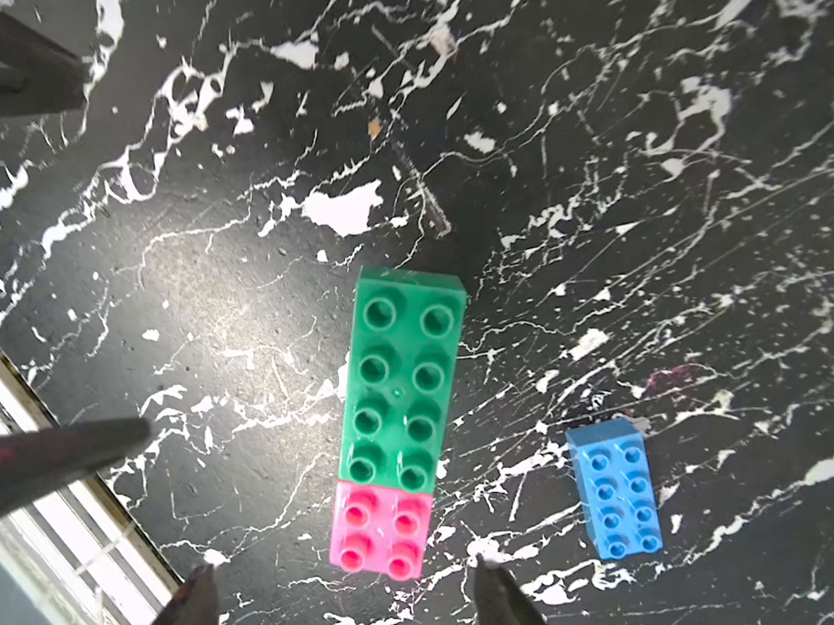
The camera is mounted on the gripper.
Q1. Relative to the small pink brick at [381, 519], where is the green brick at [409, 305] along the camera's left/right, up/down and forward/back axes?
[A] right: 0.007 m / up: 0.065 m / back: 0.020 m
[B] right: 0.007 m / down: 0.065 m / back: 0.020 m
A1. [A] right: 0.007 m / up: 0.065 m / back: 0.020 m

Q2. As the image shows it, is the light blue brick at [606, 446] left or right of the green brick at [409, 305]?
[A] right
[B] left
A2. [A] right

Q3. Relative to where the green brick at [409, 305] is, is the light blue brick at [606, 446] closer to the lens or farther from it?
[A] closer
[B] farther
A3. [B] farther

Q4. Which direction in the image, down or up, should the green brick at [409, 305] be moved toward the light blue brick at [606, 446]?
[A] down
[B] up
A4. [A] down

